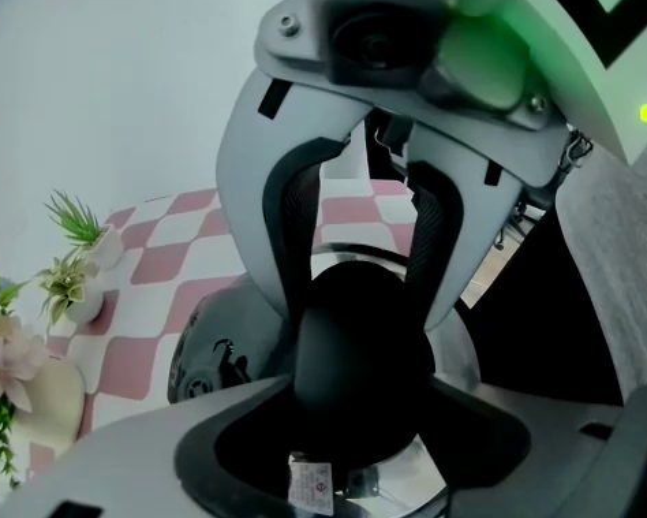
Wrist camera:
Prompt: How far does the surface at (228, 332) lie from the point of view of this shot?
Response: 127 mm.

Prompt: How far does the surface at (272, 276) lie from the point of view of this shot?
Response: 89 mm.

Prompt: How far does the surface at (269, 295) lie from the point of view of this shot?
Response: 96 mm.

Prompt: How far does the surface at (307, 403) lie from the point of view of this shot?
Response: 87 mm.

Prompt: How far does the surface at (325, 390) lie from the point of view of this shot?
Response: 90 mm.

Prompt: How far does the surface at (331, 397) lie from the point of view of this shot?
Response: 88 mm.

